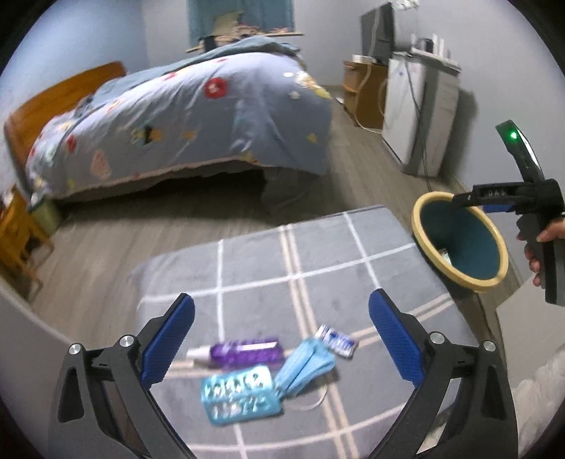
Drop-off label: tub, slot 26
i need the depth for pixel [262, 159]
Measure in centimetres. Return JSON. Answer: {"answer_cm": 62.7}
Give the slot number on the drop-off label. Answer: Slot 26
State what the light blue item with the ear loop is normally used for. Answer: Covering the nose and mouth
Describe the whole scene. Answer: A bedroom with a wood-look floor has a bed against the far side and a white appliance near the right wall. A checked grey cloth is spread on the floor with a few small items on it, including a purple object, a teal packet and a light blue mask. A hand at the right holds a black gripper over a round tub with a yellow rim.
Camera distance of the grey checked cushion at [318, 254], in centimetres? Return JSON. Answer: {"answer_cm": 36.9}
Say whether the blue face mask at [305, 367] is located less than 10 cm from the camera that shot this. Return JSON. Answer: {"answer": false}
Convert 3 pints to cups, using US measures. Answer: 6 cups
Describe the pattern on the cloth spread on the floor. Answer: It is grey with a grid of white and beige lines.
